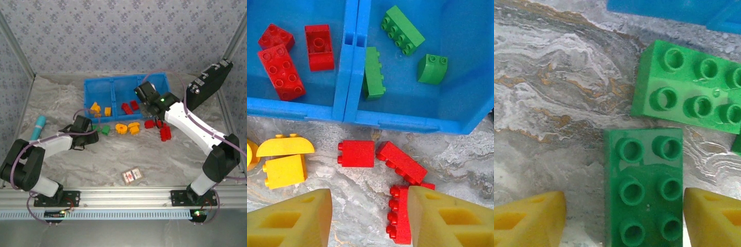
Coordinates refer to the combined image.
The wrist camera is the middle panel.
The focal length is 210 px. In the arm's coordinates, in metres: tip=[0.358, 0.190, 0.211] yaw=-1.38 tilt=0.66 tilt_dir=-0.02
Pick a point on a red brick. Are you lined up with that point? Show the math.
Red brick: at (356, 154)
Where the gripper would land, going straight down: (347, 172)
Error right in the image ≈ 0.009 m
Error up in the image ≈ 0.023 m
Image right, in the arm's axes = (cos(yaw), sin(yaw)) = (cos(-1.38), sin(-1.38)) = (0.190, -0.982)
Image up, in the arm's axes = (-sin(yaw), cos(yaw)) = (0.982, 0.190)
Move = error right · image right + error up · image up = 0.009 · (0.190, -0.982) + 0.023 · (0.982, 0.190) = (0.024, -0.004) m
Goal = tip + move = (0.358, 0.190) + (0.024, -0.004) = (0.382, 0.186) m
Distance to move = √(0.024² + (-0.004)²) = 0.024 m
Lined up (within 0.02 m)? 0.024 ≥ 0.02, so no
